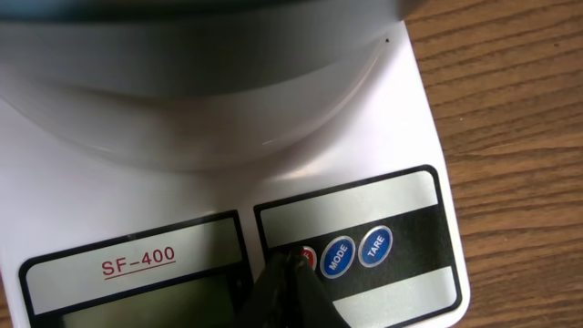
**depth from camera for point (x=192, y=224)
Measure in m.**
It's roughly 0.097 m from the lens.

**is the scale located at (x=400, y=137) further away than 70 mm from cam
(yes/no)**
yes

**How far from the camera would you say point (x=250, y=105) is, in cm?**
Close to 10.3 cm.

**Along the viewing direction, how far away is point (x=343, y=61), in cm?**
Somewhere near 11.1 cm.

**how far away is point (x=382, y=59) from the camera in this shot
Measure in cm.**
I'd say 11.2 cm.

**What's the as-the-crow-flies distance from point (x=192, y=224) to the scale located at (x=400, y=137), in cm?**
About 7.9 cm.

